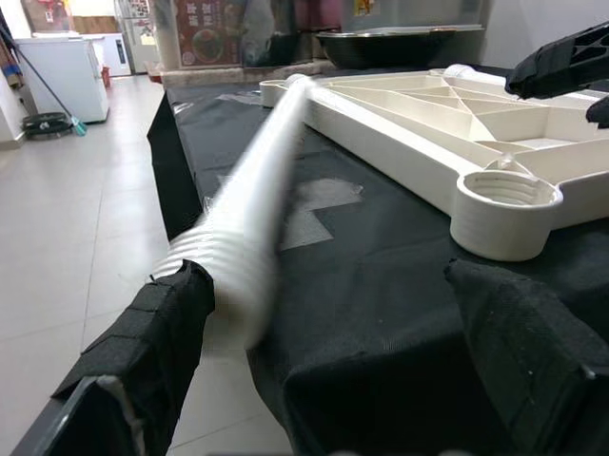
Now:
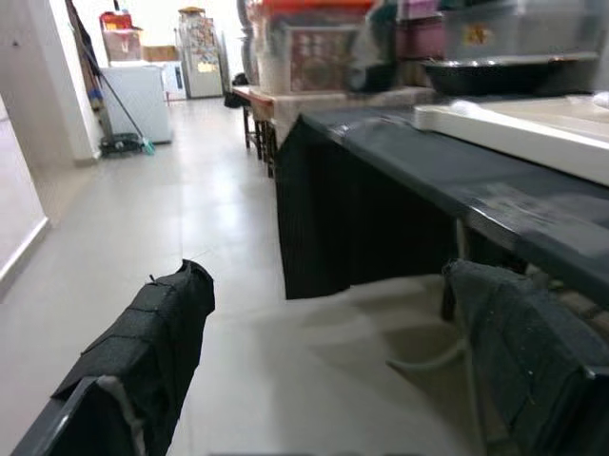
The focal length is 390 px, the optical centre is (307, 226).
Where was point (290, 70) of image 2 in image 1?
[179, 43]
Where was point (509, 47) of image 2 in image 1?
[393, 18]
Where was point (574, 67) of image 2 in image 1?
[459, 39]
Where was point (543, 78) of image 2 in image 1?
[431, 50]
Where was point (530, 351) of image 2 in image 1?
on the gripper
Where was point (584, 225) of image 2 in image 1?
[298, 216]
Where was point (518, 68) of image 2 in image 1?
[402, 40]
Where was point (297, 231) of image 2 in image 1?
[183, 216]
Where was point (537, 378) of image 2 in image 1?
on the gripper
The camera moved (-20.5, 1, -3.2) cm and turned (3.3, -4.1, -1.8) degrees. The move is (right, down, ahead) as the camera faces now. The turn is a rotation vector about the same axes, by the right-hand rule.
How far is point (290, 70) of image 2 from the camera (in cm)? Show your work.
Match in image 1: (179, 43)
Lens distortion: small
Without the rotation = (179, 43) rotated by (-3.3, 4.1, 1.8) degrees = (217, 70)
Shift in x = 217 - 290 = -73 px
Pixels from centre = 217 - 307 = -90 px
Depth = (focal length * move right - pixels from centre * move ahead) / shift = (390 * (-20.5) - (-90) * (-3.2)) / (-73) = (-7995 - 288) / (-73) = -8283 / (-73) = 113.5 cm
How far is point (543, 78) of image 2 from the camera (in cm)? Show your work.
Match in image 1: (431, 50)
Lens distortion: small
Without the rotation = (431, 50) rotated by (-3.3, 4.1, 1.8) degrees = (464, 77)
Shift in x = 464 - 543 = -79 px
Pixels from centre = 464 - 307 = 157 px
Depth = (focal length * move right - pixels from centre * move ahead) / shift = (390 * (-20.5) - 157 * (-3.2)) / (-79) = (-7995 - (-502.4)) / (-79) = -7492.6 / (-79) = 94.8 cm
